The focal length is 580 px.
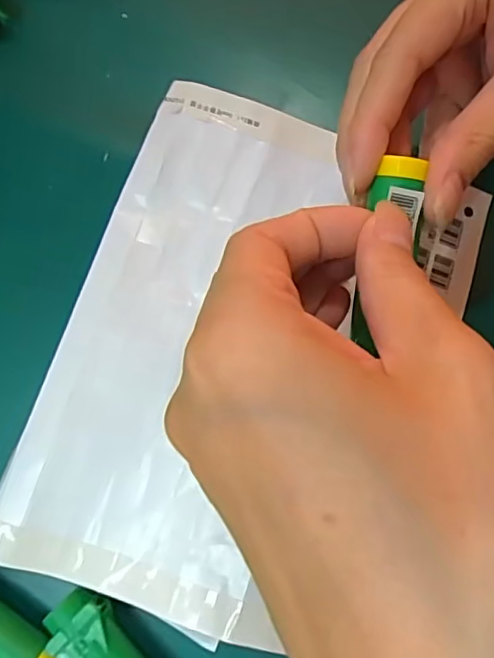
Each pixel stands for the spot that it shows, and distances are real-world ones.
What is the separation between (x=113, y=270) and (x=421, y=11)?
15.5cm

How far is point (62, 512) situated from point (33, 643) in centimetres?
4.8

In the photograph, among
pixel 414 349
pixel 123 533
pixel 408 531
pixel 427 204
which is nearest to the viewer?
pixel 408 531

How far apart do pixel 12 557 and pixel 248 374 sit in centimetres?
17.3

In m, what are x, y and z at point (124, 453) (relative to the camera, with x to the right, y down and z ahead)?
(-0.049, 0.049, 0.248)

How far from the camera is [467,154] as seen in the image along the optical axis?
0.173m

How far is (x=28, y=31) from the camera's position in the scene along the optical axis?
301 millimetres

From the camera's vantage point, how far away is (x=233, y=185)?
249mm

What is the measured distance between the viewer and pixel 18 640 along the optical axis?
24.6cm

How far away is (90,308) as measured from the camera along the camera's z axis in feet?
0.813

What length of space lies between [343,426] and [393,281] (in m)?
0.051

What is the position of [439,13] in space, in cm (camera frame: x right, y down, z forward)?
(6.0, -9.8, 16.5)

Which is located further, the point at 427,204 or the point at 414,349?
the point at 427,204

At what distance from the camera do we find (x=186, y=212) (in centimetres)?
24.8

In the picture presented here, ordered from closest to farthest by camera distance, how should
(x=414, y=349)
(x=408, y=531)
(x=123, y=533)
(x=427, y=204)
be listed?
(x=408, y=531)
(x=414, y=349)
(x=427, y=204)
(x=123, y=533)

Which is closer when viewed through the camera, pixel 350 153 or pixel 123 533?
pixel 350 153

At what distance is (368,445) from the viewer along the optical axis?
107 millimetres

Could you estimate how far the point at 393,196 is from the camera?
0.171 m

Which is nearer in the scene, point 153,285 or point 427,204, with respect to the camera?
point 427,204

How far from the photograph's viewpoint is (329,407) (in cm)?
11.1

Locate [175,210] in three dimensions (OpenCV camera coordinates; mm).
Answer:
(-30, -52, 248)

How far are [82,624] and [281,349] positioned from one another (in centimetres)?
17.6

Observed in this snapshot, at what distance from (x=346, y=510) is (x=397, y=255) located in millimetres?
75
